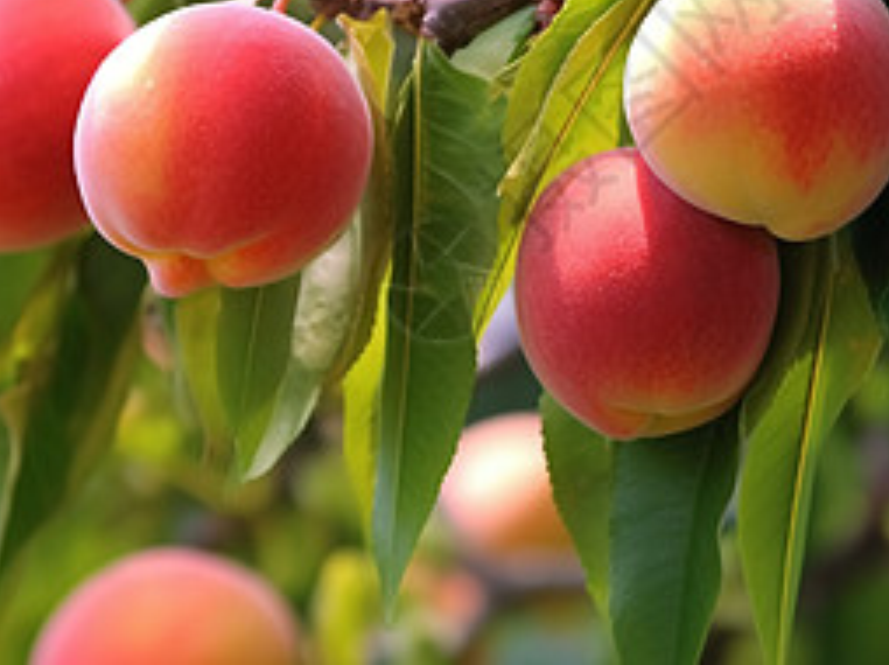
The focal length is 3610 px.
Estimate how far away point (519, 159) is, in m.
0.862
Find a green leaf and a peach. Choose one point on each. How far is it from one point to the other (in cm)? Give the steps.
Green leaf: at (428, 295), depth: about 86.7 cm
Peach: at (222, 148), depth: about 82.7 cm
Gap across the image: about 5.8 cm
Depth gap = 86.7 - 82.7 = 4.0 cm
Distance = sqrt(gap across the image^2 + depth gap^2) = sqrt(5.8^2 + 4.0^2) = 7.0 cm
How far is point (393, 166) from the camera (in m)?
0.882
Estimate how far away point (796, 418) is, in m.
0.874
